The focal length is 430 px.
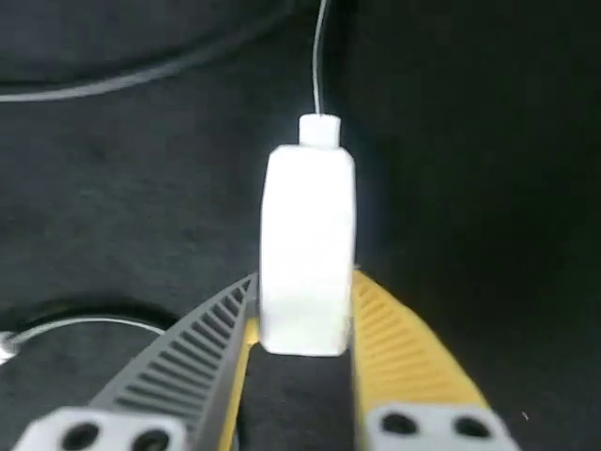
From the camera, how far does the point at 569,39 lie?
0.100 meters

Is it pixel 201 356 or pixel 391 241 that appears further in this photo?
pixel 391 241

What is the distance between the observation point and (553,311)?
0.456 feet

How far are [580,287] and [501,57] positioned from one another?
79 millimetres

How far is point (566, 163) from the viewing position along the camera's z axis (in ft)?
0.376

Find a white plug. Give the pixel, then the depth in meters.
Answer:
(309, 248), 0.108 meters

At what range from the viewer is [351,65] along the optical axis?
0.104 metres

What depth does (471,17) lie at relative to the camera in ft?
0.325

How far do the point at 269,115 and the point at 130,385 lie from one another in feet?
0.228

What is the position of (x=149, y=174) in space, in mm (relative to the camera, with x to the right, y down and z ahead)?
(-39, -13, 118)

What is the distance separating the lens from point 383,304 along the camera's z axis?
0.359 feet

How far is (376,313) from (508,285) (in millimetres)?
54

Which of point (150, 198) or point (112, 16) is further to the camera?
point (150, 198)

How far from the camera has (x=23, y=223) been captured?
12.5 centimetres

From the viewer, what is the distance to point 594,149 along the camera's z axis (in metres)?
0.113

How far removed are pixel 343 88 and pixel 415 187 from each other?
34mm

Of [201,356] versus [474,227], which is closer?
[201,356]

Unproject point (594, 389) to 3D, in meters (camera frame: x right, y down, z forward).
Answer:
(0.113, 0.063, 0.158)

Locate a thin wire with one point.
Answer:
[319, 48]
